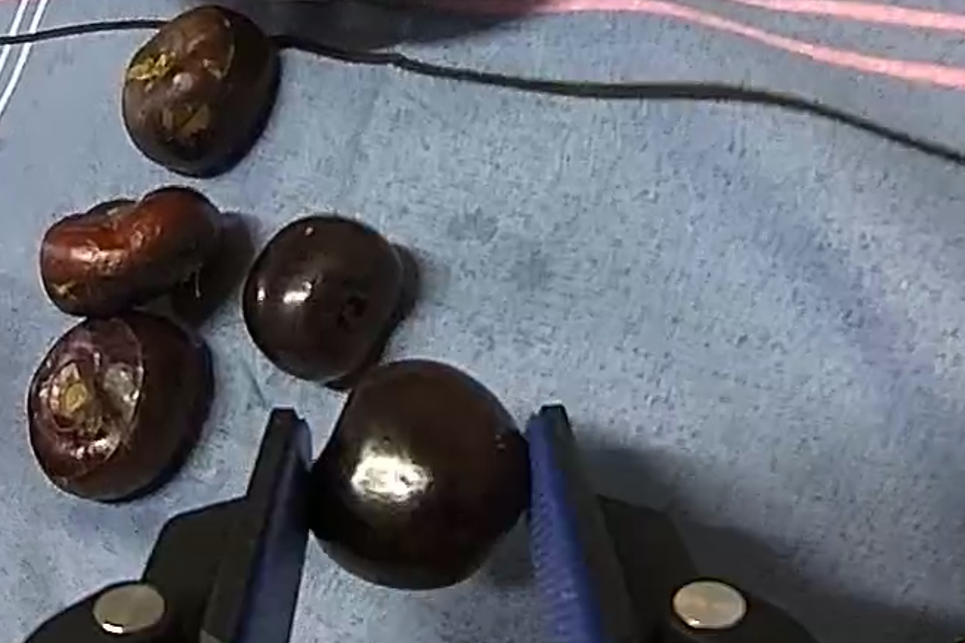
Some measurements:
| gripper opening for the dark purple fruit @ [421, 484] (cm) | 2.7 |
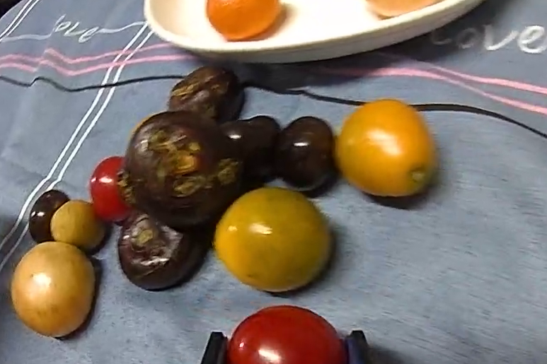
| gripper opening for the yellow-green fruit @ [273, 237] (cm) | 4.0 |
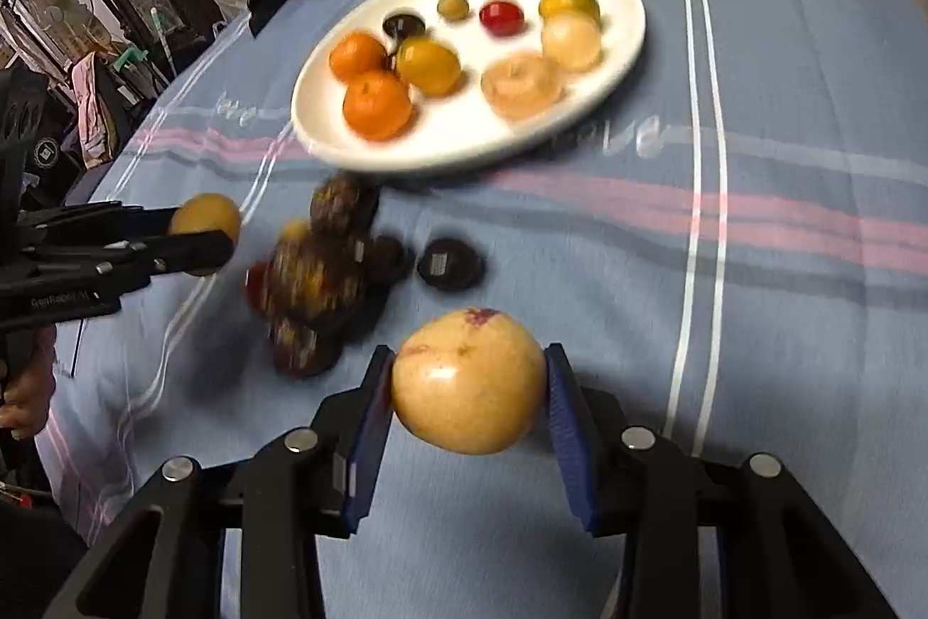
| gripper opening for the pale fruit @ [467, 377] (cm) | 3.9 |
